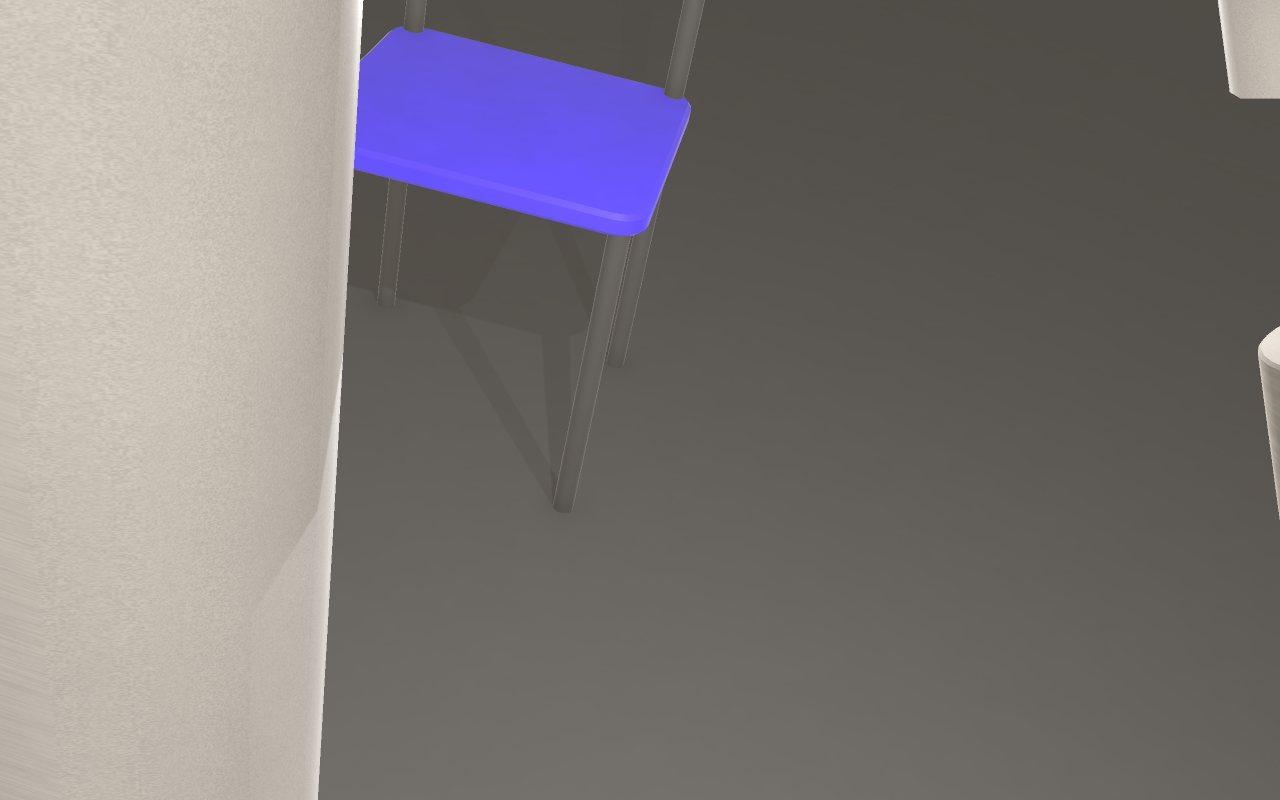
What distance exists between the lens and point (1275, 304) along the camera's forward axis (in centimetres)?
284.8

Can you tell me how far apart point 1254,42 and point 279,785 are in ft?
0.997

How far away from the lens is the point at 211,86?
0.568 feet

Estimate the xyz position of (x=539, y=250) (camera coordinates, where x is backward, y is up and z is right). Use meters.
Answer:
(-2.446, 0.265, -0.178)

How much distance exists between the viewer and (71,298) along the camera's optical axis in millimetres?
182

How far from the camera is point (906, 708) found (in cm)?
170.0

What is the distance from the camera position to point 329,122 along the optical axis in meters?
0.194

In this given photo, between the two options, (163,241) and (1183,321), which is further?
(1183,321)

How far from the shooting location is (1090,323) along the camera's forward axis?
103.23 inches

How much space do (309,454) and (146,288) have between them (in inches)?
1.99

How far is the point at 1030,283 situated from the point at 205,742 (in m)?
2.624

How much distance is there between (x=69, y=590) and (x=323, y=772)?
132.3cm

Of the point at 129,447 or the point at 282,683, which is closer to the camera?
the point at 129,447

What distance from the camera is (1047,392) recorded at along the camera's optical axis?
93.82 inches

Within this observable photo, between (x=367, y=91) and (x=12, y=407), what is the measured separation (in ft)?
5.368

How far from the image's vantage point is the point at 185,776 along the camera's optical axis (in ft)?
0.801

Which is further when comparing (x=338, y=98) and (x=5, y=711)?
(x=5, y=711)

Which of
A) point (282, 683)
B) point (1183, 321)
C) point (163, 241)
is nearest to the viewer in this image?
point (163, 241)

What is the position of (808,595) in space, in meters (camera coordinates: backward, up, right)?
(-1.835, -0.260, 0.224)

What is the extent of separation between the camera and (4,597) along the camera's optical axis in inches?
8.39

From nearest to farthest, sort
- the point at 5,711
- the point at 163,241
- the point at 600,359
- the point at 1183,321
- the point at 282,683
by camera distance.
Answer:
the point at 163,241 < the point at 5,711 < the point at 282,683 < the point at 600,359 < the point at 1183,321

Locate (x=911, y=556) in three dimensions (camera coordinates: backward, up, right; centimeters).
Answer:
(-194.4, -22.0, 38.2)

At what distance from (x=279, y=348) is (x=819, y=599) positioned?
5.496 feet
